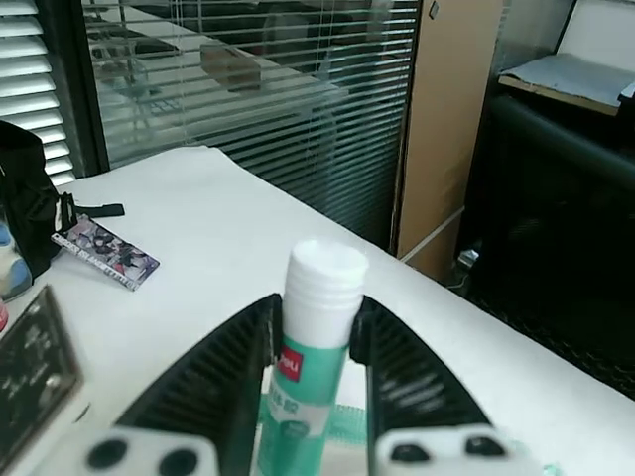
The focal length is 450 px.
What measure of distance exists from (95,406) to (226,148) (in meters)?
0.602

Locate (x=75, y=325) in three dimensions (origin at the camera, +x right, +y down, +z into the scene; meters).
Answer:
(-0.246, 0.085, 0.439)

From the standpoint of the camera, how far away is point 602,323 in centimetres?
57.7

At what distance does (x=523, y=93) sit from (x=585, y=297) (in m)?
1.252

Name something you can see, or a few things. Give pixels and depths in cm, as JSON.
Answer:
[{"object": "glue stick", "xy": [324, 273], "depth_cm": 12.5}]

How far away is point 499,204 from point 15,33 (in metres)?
0.666

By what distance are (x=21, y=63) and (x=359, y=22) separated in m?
0.702

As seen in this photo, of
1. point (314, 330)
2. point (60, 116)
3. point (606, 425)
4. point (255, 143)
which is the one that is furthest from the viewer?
point (255, 143)

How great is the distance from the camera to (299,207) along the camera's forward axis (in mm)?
660

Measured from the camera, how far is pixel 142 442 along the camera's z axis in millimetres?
75

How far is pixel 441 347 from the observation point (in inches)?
18.51

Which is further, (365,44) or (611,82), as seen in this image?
(611,82)

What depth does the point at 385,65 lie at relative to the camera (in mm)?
1166

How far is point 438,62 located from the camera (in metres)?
1.102

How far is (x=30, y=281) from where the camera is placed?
1.526 feet

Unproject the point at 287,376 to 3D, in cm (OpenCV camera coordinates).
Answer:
(-1.3, 4.3, 13.9)

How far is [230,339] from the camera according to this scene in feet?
0.367

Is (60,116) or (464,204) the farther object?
(464,204)
